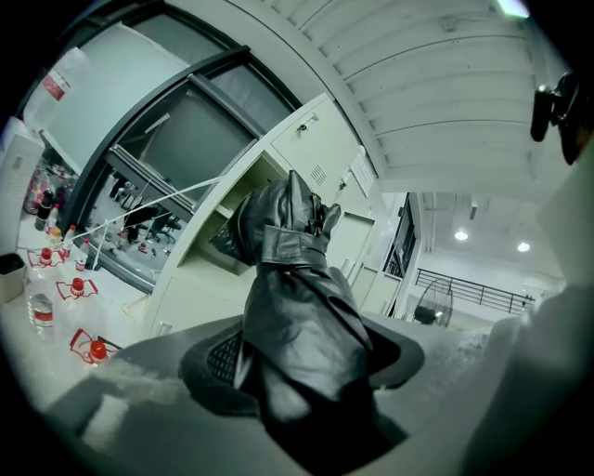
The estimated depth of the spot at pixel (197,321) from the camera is 32.7 centimetres.
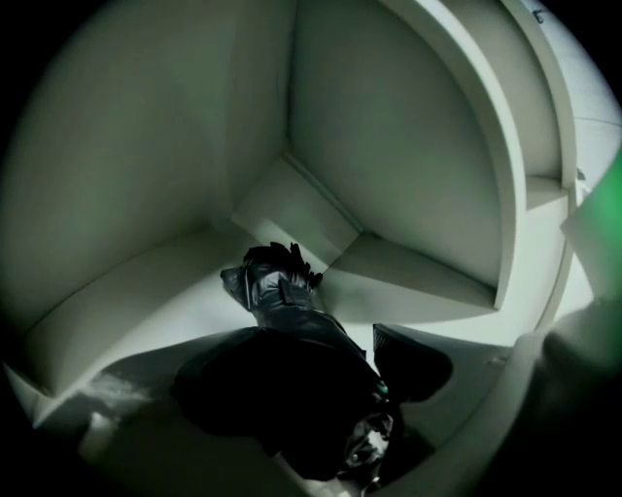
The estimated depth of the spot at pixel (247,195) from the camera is 30.4 centimetres.
